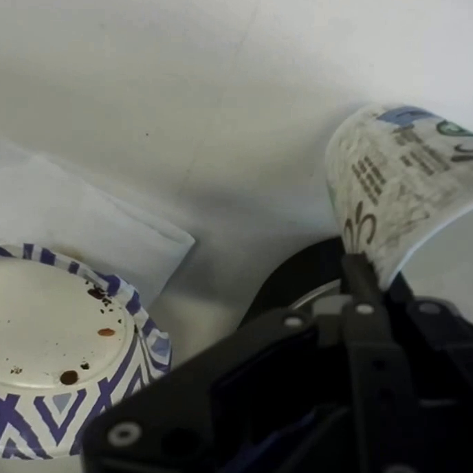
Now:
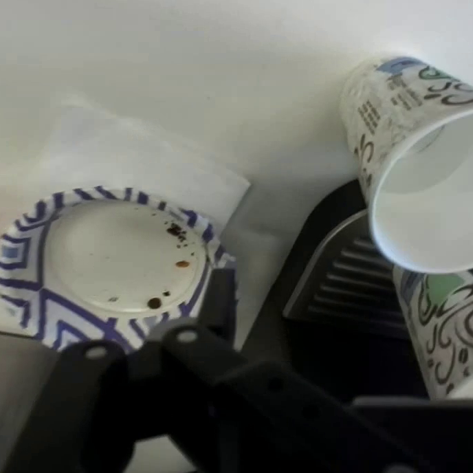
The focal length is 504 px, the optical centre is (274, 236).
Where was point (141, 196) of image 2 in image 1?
[45, 255]
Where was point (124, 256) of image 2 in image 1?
[32, 319]
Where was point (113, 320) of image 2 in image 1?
[14, 397]
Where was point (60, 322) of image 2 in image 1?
out of view
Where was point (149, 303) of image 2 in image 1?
[62, 377]
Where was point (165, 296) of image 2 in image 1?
[83, 369]
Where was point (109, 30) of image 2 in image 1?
[15, 40]
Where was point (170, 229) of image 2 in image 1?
[91, 290]
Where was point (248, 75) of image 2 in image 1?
[197, 109]
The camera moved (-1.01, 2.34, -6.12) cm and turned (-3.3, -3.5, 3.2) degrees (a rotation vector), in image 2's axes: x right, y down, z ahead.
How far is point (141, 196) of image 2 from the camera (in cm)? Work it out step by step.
Match in image 1: (45, 255)
Lens distortion: small
Corrected for the turn = (45, 255) rotated by (3.3, 3.5, -3.2) degrees = (82, 237)
Parallax in x = 82 - 141 = -59 px
Pixels from centre = 82 - 274 = -192 px
Depth = (focal length * move right - pixels from centre * move ahead) / parallax = (504 * (-1.01) - (-192) * (-6.12)) / (-59) = (-509.04 - 1175.04) / (-59) = -1684.08 / (-59) = 28.5 cm
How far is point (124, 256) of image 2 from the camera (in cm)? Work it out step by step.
Match in image 1: (32, 319)
Lens distortion: small
Corrected for the turn = (32, 319) rotated by (3.3, 3.5, -3.2) degrees = (75, 300)
Parallax in x = 75 - 124 = -49 px
Pixels from centre = 75 - 274 = -199 px
Depth = (focal length * move right - pixels from centre * move ahead) / parallax = (504 * (-1.01) - (-199) * (-6.12)) / (-49) = (-509.04 - 1217.88) / (-49) = -1726.92 / (-49) = 35.2 cm
